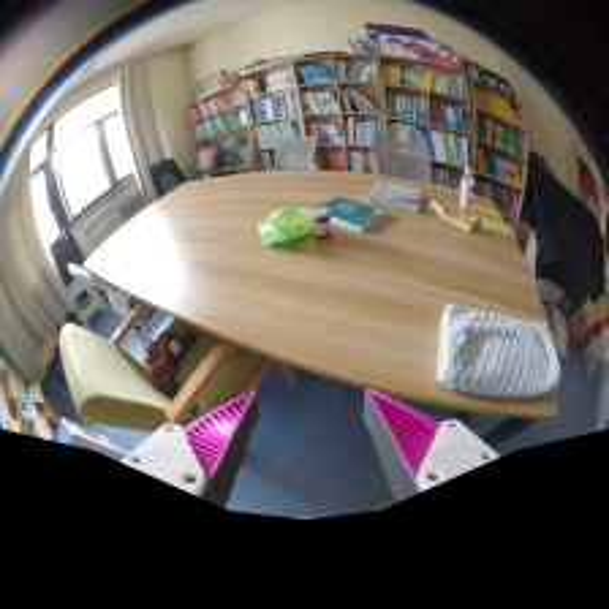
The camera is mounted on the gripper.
Locate a grey-white towel with one point.
Answer: x=496, y=349
Point to a yellow-green chair, then give the depth in metres.
Answer: x=115, y=381, 0.44 meters
